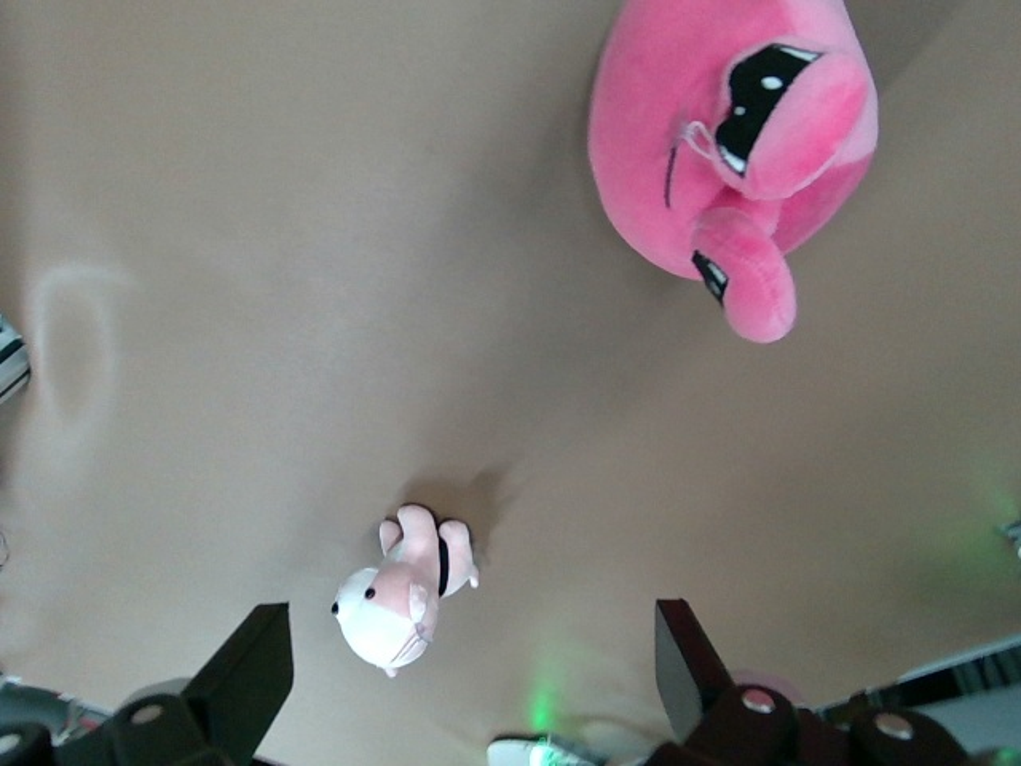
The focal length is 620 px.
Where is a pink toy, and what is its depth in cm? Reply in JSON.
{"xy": [731, 123], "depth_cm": 24.5}
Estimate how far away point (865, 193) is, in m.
0.431
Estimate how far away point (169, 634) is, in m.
1.094
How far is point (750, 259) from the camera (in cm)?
26.5
